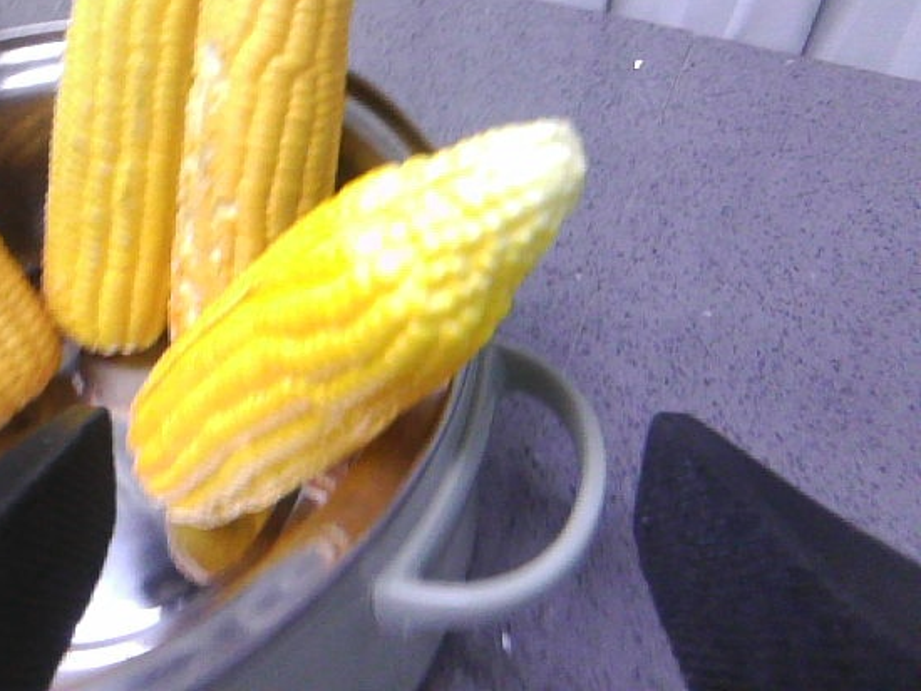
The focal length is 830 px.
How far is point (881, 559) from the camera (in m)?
0.082
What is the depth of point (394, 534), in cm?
18.0
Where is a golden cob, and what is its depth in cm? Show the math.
Pixel: (119, 106)
Opposite edges: (56, 108), (181, 124)
Span in pixels = √((181 - 56)² + (124 - 108)²) = 126 px
Real span ≈ 3.9 cm
Depth = focal length · real span / span in pixels = 830 · 3.9 / 126 = 25.7 cm
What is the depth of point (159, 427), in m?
0.219
